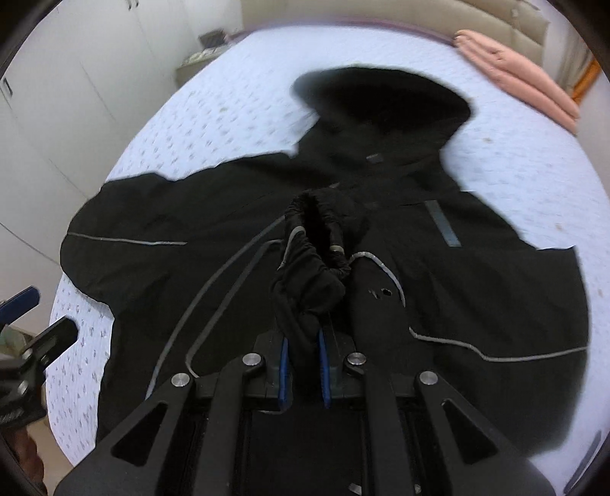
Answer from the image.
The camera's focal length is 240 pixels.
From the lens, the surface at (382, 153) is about twenty-six centimetres away.
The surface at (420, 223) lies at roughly twenty-three centimetres from the camera.
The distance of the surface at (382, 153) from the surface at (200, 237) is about twenty-four centimetres.
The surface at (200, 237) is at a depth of twenty-four centimetres.
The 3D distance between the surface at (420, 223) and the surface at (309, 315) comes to nineteen centimetres.
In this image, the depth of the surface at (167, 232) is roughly twenty-five centimetres.
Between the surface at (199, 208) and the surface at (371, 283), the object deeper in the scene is the surface at (199, 208).
